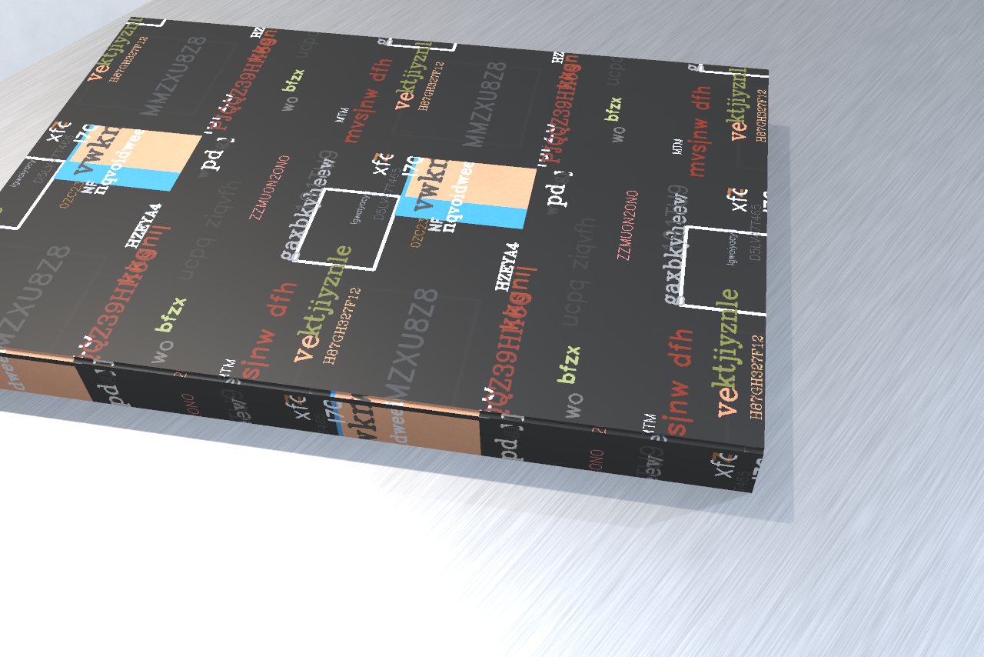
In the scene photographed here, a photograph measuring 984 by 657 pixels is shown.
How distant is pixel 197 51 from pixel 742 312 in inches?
7.70

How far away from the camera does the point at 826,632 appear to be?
8.42 inches

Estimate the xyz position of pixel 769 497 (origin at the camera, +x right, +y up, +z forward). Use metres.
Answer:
(0.064, -0.039, 0.236)

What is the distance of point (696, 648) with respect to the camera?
0.697 feet

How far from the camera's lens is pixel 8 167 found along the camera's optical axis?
32.2 centimetres

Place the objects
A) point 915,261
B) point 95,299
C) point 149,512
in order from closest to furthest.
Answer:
point 149,512, point 95,299, point 915,261

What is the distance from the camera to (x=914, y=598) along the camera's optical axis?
8.60 inches

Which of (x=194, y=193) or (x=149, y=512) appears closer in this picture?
(x=149, y=512)

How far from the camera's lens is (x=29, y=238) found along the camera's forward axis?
275mm

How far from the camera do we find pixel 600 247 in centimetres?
26.8

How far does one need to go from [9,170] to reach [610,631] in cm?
23.3

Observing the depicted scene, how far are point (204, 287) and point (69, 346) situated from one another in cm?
3.5

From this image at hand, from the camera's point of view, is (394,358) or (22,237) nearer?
(394,358)

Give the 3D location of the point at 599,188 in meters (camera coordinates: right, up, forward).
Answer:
(0.030, 0.039, 0.283)

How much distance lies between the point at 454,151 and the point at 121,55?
0.395 ft

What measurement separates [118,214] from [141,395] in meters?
0.06

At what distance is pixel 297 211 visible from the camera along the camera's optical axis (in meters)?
0.28

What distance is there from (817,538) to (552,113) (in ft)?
0.48

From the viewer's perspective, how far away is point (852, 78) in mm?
341

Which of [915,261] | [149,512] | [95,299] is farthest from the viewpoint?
[915,261]

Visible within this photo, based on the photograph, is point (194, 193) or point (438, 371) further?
point (194, 193)

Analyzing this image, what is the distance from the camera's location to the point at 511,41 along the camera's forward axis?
1.183ft

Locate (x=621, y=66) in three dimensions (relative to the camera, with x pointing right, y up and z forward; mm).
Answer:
(40, 82, 321)
